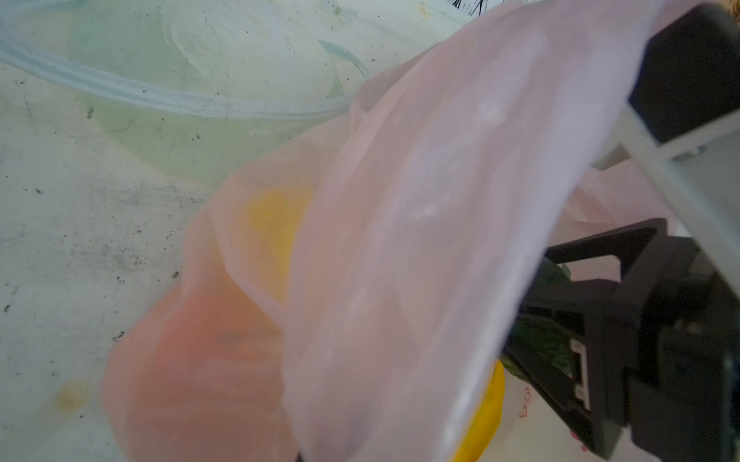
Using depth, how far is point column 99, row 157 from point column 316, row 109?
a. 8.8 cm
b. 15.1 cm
b.

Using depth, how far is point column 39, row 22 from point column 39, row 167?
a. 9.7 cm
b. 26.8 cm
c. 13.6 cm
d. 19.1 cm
a.

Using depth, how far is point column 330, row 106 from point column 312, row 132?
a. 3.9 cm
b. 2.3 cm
a.

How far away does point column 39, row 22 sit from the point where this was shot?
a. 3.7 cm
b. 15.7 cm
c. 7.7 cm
b.

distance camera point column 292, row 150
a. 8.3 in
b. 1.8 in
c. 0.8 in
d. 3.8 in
a.

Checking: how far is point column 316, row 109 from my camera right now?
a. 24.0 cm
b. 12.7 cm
a.

